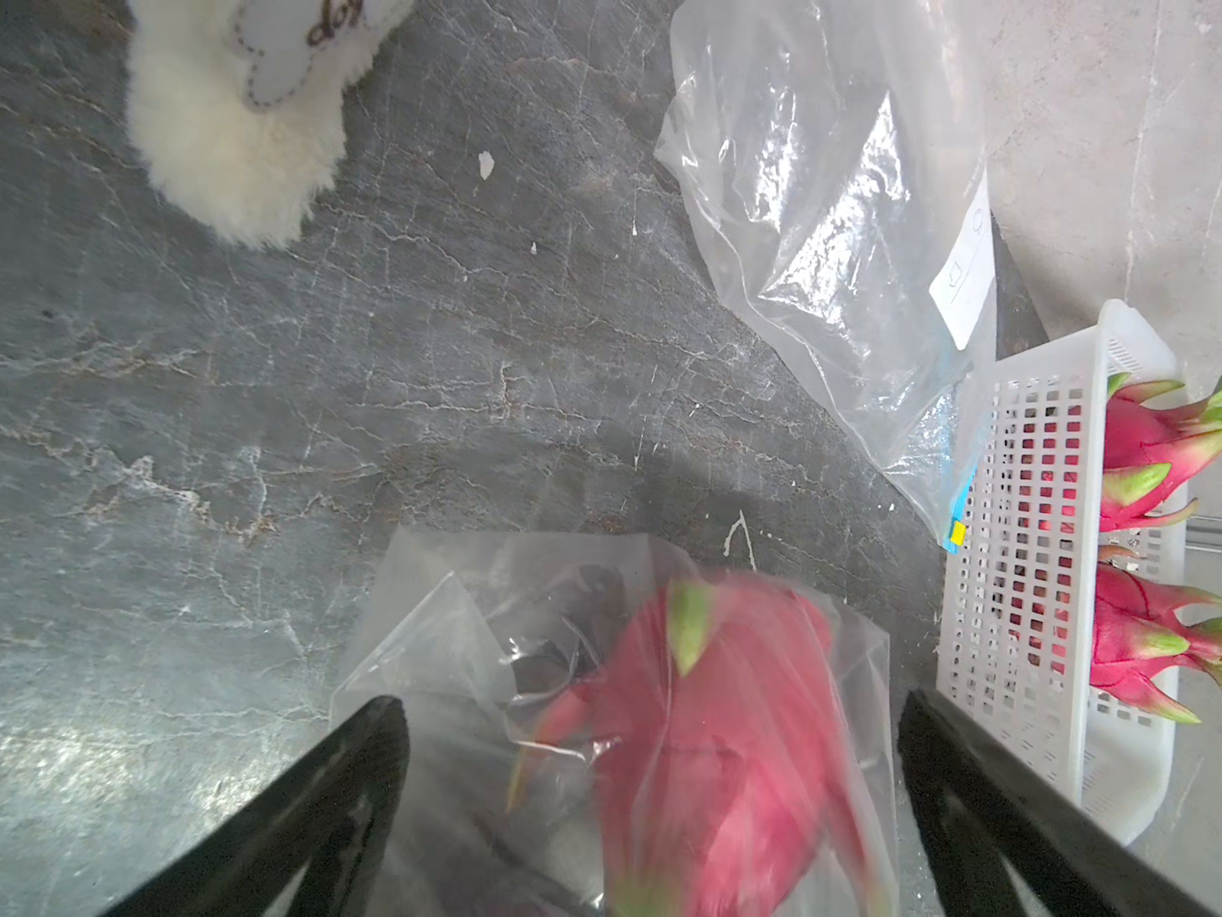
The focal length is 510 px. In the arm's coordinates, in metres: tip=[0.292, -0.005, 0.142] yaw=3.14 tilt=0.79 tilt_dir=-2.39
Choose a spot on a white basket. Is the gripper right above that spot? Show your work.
White basket: pixel (1015, 654)
Spot straight below the gripper: (457, 588)
Gap right in the image ≈ 0.359 m
Gap up in the image ≈ -0.080 m
Image right, in the arm's axes = (cos(yaw), sin(yaw)) = (cos(3.14), sin(3.14)) = (-1.000, 0.002)
Image up, in the arm's axes = (-sin(yaw), cos(yaw)) = (-0.002, -1.000)
Move = gap right × image right + gap up × image up = 0.359 × (-1.000, 0.002) + (-0.080) × (-0.002, -1.000) = (-0.359, 0.081) m
New position = tip + move = (0.292, -0.005) + (-0.359, 0.081) = (-0.067, 0.076) m
Distance to move = √((-0.359)² + 0.081²) = 0.368 m
Lined up (within 0.02 m)? 0.368 ≥ 0.02, so no
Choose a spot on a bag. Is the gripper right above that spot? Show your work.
Bag: pixel (851, 240)
Spot straight below the gripper: (457, 588)
Gap right in the image ≈ 0.150 m
Gap up in the image ≈ 0.139 m
Image right, in the arm's axes = (cos(yaw), sin(yaw)) = (cos(3.14), sin(3.14)) = (-1.000, 0.002)
Image up, in the arm's axes = (-sin(yaw), cos(yaw)) = (-0.002, -1.000)
Move = gap right × image right + gap up × image up = 0.150 × (-1.000, 0.002) + 0.139 × (-0.002, -1.000) = (-0.150, -0.139) m
New position = tip + move = (0.292, -0.005) + (-0.150, -0.139) = (0.142, -0.144) m
Distance to move = √((-0.150)² + (-0.139)²) = 0.205 m
Lined up (within 0.02 m)? 0.205 ≥ 0.02, so no
